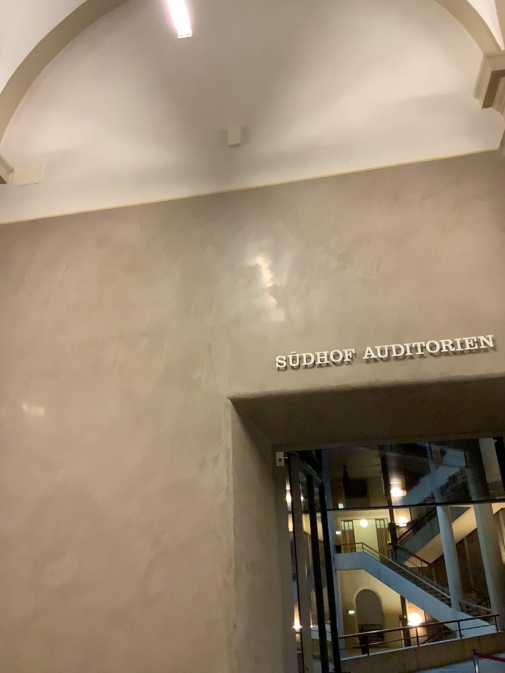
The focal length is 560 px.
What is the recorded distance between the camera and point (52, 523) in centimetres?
318

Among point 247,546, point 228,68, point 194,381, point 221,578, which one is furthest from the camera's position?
point 228,68

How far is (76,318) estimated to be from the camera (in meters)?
3.69

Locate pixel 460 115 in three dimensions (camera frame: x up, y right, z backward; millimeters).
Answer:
(1427, 1394, -3742)

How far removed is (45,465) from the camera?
3.33m

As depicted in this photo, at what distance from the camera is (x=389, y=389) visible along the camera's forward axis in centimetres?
317

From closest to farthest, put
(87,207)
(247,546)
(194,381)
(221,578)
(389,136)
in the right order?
(221,578) < (247,546) < (194,381) < (389,136) < (87,207)

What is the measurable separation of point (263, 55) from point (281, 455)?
3.00 meters

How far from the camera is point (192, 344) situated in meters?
3.46

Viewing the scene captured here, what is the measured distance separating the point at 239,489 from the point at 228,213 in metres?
1.80

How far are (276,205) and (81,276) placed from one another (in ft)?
4.60

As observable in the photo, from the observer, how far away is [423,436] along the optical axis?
360 cm

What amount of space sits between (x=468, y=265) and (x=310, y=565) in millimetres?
2131

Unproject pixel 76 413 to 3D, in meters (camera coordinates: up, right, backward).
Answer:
(-0.51, -1.07, -3.42)

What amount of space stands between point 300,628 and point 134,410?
1.66 m

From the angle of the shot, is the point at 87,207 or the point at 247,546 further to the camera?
the point at 87,207

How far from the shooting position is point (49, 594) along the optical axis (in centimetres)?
303

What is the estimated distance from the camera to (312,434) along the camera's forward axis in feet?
11.7

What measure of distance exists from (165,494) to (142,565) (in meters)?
0.38

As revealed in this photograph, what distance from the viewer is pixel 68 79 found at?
4645 millimetres

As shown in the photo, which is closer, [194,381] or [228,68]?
[194,381]

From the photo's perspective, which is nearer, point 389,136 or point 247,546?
point 247,546

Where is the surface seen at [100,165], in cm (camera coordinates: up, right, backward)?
(122, -113, -418)
